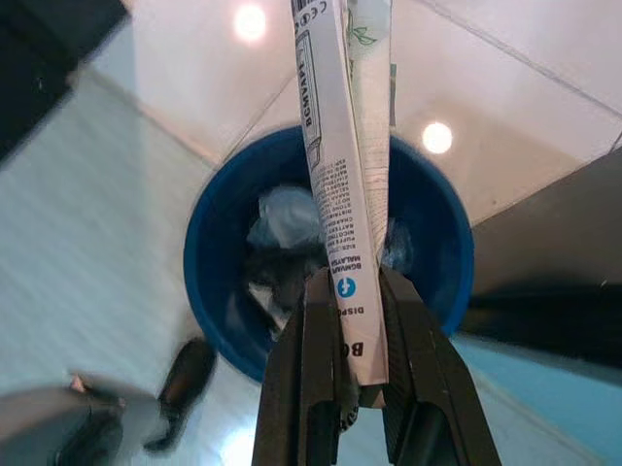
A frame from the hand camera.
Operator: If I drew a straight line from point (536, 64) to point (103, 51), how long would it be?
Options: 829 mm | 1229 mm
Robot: 829 mm
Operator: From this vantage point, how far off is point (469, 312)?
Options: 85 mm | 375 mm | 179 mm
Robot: 375 mm
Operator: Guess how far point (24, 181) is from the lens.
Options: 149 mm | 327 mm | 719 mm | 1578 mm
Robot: 719 mm
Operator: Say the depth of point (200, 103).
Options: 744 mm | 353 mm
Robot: 744 mm
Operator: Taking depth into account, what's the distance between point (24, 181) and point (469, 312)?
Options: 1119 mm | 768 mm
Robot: 768 mm
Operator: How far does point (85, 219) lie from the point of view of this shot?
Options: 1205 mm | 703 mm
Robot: 703 mm
